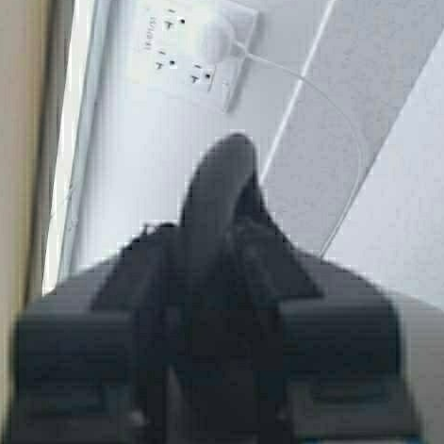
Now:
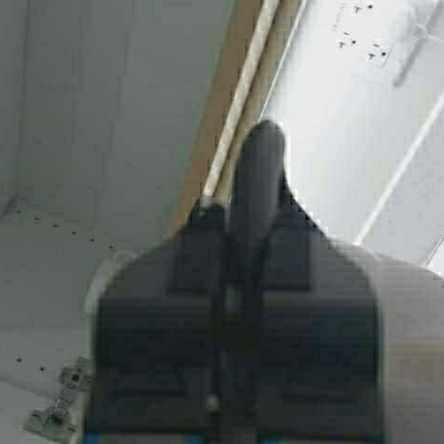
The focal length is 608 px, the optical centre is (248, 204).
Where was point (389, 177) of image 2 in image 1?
hidden
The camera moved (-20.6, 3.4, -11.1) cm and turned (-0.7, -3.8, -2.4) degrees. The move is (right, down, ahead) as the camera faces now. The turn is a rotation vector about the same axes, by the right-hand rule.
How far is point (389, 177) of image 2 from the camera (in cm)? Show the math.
Match in image 1: hidden, so can't triangulate
Estimated depth ~ 74.7 cm
